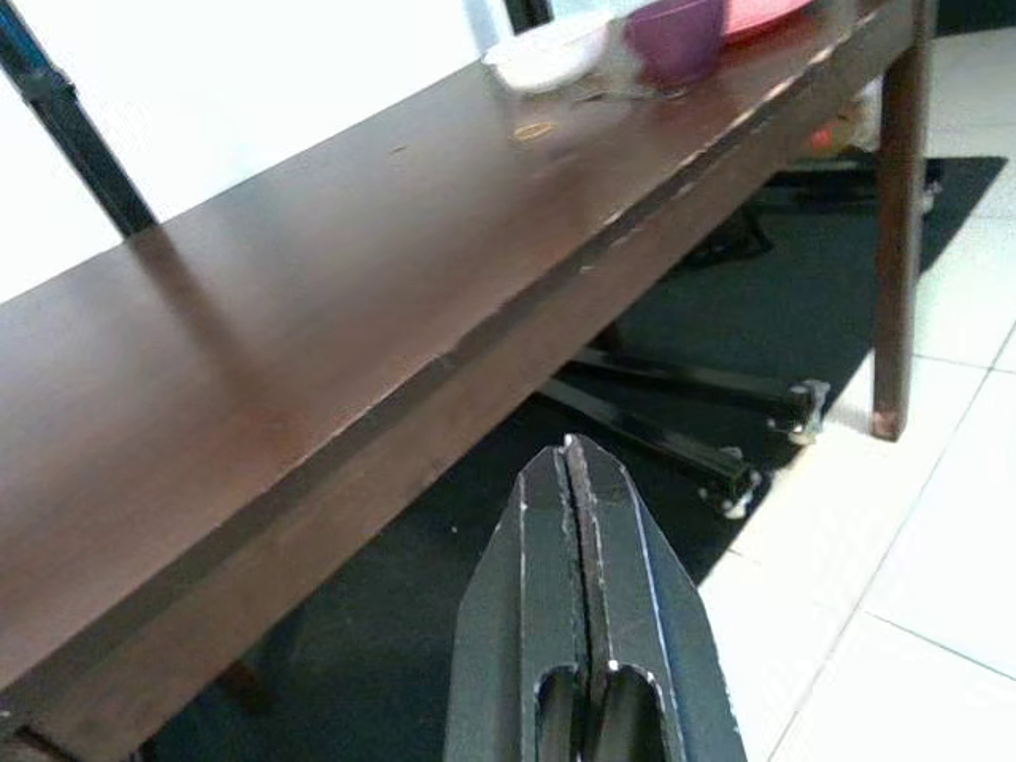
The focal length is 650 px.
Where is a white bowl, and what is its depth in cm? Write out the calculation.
Pixel: (556, 54)
Opposite edges: (496, 77), (606, 35)
Apparent size = √((606 - 496)² + (77 - 35)²) = 118 px
Real size ≈ 13.0 cm
Depth = focal length · real size / apparent size = 650 · 13.0 / 118 = 71.6 cm
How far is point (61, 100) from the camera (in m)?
0.747
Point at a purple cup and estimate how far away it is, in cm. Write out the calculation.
Pixel: (675, 35)
Opposite edges: (629, 44), (719, 44)
Apparent size = 719 - 629 = 90 px
Real size ≈ 8.2 cm
Depth = focal length · real size / apparent size = 650 · 8.2 / 90 = 59.2 cm
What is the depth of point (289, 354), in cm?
40.7
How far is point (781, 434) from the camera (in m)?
1.013
